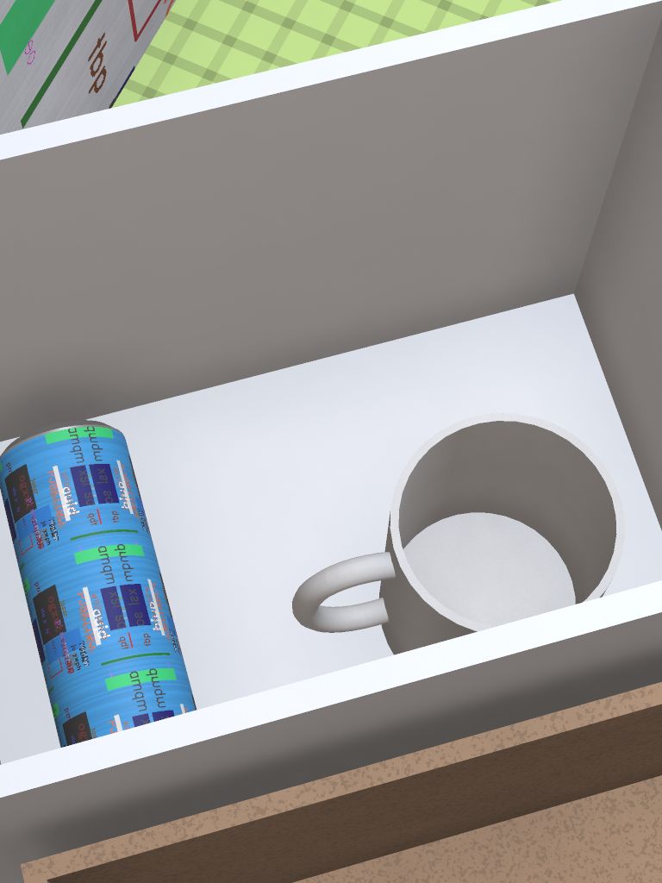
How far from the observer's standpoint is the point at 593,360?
764 mm

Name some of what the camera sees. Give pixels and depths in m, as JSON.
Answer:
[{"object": "can", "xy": [91, 581], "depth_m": 0.671}]

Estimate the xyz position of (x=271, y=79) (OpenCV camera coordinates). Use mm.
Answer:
(-19, -114, 560)

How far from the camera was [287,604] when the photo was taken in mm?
723

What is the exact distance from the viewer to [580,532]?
0.69m

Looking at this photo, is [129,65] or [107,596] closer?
[107,596]

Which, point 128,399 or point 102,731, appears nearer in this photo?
point 102,731

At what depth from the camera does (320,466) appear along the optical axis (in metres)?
0.74

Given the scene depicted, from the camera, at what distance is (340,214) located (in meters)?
0.65

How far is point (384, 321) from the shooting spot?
29.33 inches

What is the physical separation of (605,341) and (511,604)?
11.9cm

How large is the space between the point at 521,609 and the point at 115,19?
0.30m

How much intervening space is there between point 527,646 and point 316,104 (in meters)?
0.19

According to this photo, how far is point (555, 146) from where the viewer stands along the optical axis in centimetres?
64.4

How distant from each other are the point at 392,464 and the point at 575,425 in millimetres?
80

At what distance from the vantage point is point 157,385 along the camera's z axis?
2.428 feet

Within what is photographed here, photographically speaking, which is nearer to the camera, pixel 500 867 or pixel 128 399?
pixel 500 867

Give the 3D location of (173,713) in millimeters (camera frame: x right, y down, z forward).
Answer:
(-58, 101, 660)
